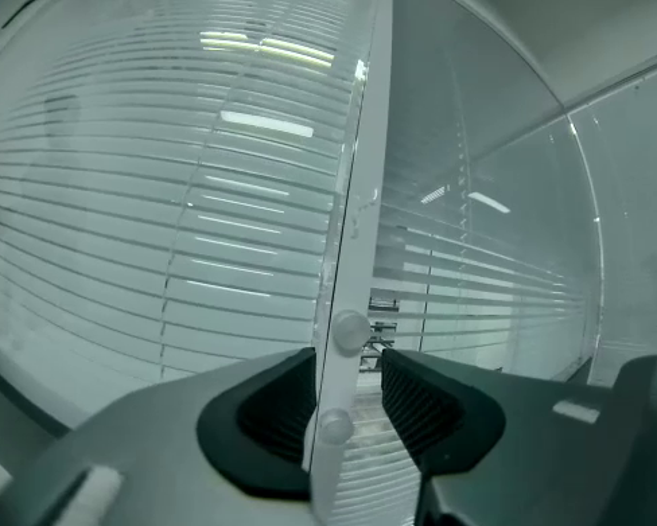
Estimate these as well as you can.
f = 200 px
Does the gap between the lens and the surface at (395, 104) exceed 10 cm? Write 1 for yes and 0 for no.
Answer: 1
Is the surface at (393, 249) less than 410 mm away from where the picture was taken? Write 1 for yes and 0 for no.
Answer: 1
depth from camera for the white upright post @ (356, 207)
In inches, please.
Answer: 6.9 in.
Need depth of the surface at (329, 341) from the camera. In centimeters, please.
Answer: 16.2 cm.
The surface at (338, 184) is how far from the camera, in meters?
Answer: 0.182 m.
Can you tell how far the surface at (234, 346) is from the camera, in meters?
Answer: 0.158 m.
